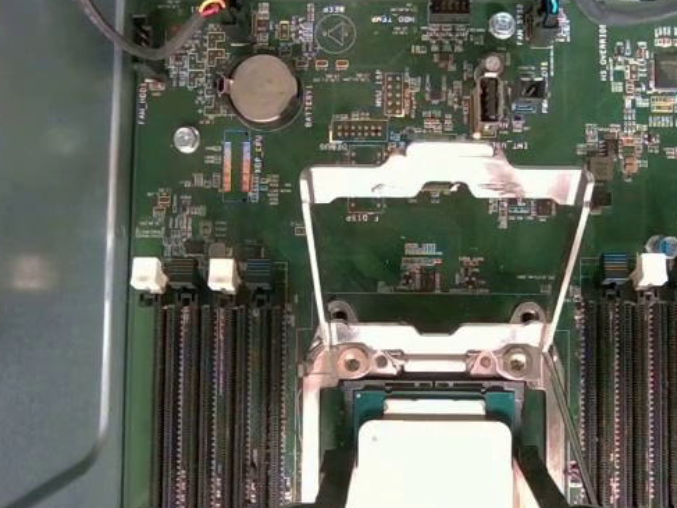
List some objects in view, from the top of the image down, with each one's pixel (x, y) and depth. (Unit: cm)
- black memory slot: [591, 316]; 16.0 cm
- metal CPU socket bracket: [342, 348]; 15.7 cm

